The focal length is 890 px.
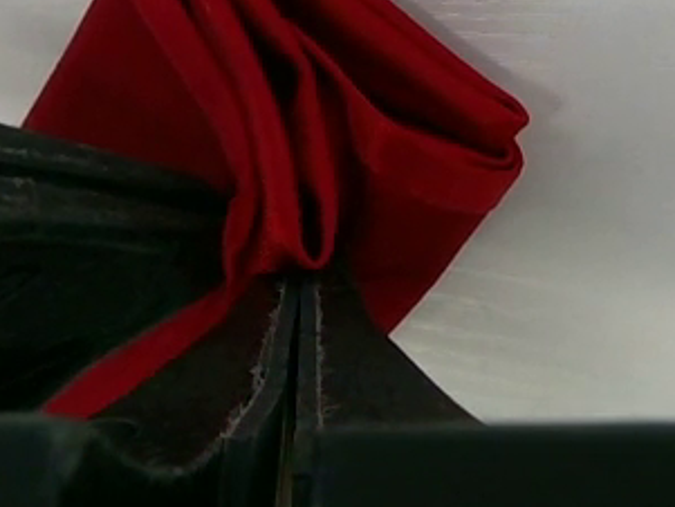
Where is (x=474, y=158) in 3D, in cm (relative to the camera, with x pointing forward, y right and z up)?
(15.1, 2.3, 1.6)

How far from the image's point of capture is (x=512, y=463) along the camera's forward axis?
0.112 feet

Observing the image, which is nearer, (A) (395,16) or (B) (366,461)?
(B) (366,461)

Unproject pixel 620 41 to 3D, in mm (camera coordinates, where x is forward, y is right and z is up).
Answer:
(144, 47, 35)

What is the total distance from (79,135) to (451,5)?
7.3 cm

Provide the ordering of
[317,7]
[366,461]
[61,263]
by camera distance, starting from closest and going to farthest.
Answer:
[366,461] → [61,263] → [317,7]

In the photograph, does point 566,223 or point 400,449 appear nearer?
point 400,449

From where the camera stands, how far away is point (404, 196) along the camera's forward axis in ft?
0.484

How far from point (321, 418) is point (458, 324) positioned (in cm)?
10.4

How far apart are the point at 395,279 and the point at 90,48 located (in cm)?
7.0

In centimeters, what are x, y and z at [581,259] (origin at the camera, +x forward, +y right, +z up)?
(16.5, 4.5, -0.1)

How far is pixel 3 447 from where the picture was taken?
0.114 ft

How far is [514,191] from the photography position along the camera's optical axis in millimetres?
163

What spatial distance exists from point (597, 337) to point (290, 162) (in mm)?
72

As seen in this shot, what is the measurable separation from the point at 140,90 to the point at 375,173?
47 mm

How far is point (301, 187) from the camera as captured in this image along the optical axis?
14.2cm

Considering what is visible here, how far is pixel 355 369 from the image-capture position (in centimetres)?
9.4

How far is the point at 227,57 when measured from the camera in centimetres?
14.2

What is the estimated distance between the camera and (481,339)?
0.180m

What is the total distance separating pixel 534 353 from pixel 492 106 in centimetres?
5.3

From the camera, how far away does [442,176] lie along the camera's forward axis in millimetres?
148

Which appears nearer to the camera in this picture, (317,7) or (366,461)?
(366,461)

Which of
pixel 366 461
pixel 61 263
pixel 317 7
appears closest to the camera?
pixel 366 461
